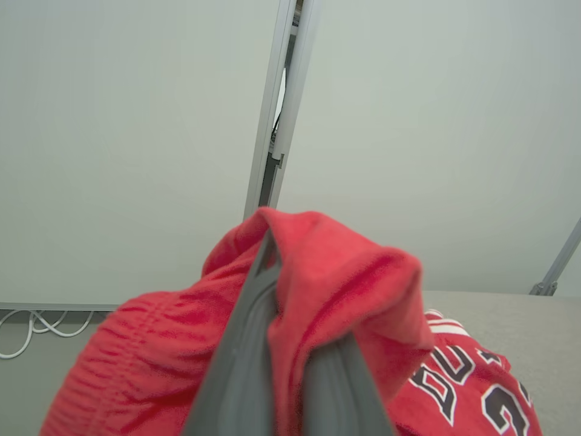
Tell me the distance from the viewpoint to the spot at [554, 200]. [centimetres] 93.8 cm.
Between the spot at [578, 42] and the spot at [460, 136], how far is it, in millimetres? 397 mm.
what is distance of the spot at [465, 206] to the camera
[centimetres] 85.1 cm.
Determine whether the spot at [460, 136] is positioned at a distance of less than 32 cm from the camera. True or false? False.
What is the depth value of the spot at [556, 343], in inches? 16.8 in.
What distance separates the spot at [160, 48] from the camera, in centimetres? 51.5 cm.
